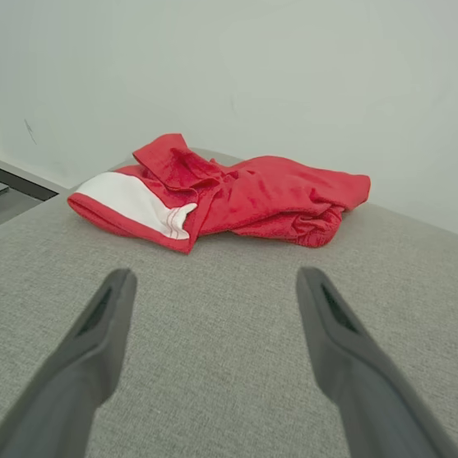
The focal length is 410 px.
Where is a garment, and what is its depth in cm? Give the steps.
Pixel: (178, 198)
Endpoints: (97, 175), (337, 228)
Apparent span = √((337 − 97)² + (228 − 175)²) = 246 px
True span ≈ 21.7 cm
Distance from the camera = focal length × true span ÷ apparent span = 410 × 21.7 ÷ 246 = 36.2 cm
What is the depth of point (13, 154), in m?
1.019
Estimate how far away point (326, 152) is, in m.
0.719
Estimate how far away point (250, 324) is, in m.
0.272
